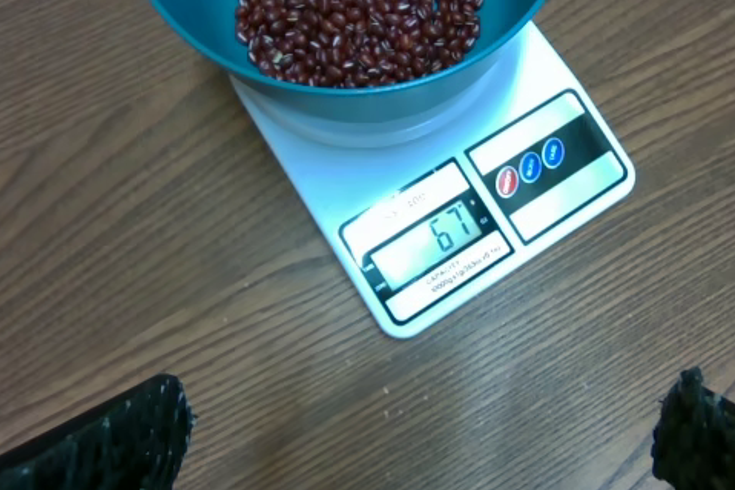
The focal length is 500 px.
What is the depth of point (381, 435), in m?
0.236
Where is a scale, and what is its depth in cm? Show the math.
Position in the image: (442, 191)
Edges: (312, 214), (562, 61)
Apparent size = sqrt((562 - 312)^2 + (214 - 61)^2) = 293 px
Actual size ≈ 15.0 cm
Distance from the camera = focal length * actual size / apparent size = 500 * 15.0 / 293 = 25.6 cm
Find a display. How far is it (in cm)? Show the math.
Position in the image: (447, 232)
Edges: (382, 272), (470, 217)
Apparent size = sqrt((470 - 382)^2 + (272 - 217)^2) = 104 px
Actual size ≈ 5.0 cm
Distance from the camera = focal length * actual size / apparent size = 500 * 5.0 / 104 = 24.0 cm
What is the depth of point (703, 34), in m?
0.292
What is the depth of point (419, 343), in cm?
24.6
